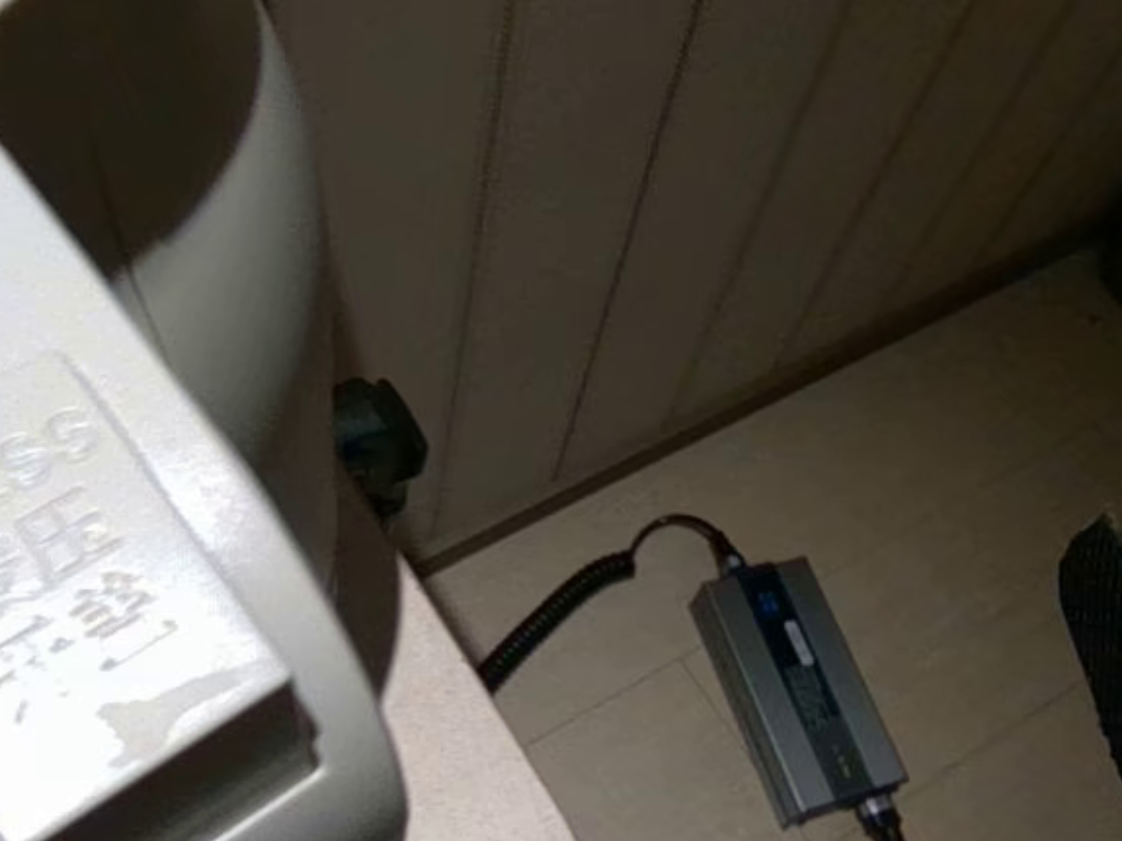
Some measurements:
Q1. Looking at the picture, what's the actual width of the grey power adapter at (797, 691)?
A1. ~11.1 centimetres

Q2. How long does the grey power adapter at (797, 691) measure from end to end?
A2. ~23.0 centimetres

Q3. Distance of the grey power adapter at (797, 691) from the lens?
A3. ~106.6 centimetres

